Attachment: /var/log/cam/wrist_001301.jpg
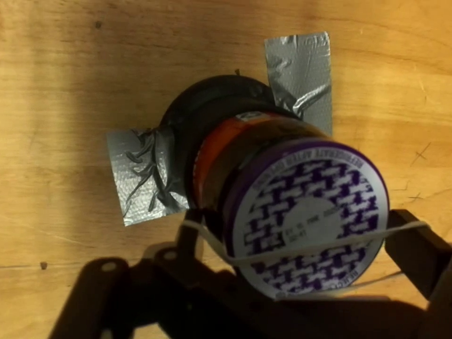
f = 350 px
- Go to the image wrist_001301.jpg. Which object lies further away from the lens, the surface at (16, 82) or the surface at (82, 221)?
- the surface at (82, 221)
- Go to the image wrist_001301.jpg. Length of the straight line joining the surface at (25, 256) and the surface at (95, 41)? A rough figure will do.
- Straight line: 6in.
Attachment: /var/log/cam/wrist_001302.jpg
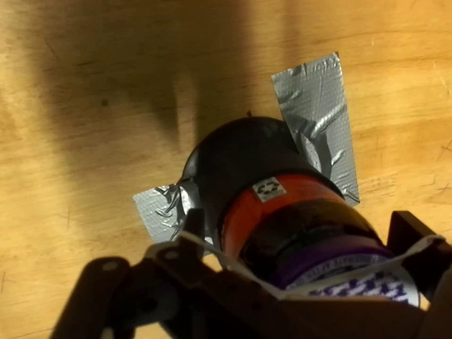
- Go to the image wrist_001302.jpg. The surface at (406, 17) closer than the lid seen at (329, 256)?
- no
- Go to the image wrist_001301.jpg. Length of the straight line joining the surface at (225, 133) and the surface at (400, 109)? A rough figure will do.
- Roughly 7in in a straight line.
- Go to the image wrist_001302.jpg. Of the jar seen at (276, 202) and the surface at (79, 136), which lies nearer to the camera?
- Should be the jar seen at (276, 202).
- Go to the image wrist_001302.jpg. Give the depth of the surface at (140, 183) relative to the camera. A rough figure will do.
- The camera is 9in from the surface at (140, 183).
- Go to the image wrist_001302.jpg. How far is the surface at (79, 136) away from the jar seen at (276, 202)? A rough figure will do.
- 5in
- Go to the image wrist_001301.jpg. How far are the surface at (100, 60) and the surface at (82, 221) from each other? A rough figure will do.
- approx 4in
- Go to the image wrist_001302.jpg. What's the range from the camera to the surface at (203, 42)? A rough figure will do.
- Around 8in.
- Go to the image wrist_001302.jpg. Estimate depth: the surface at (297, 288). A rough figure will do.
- Maybe 5in.
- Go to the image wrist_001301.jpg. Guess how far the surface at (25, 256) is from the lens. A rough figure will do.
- 10in, roughly.
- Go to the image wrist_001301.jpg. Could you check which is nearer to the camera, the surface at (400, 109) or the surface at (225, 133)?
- Going with the surface at (225, 133).
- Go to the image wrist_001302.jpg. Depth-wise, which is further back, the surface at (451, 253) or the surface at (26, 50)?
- The more distant is the surface at (26, 50).
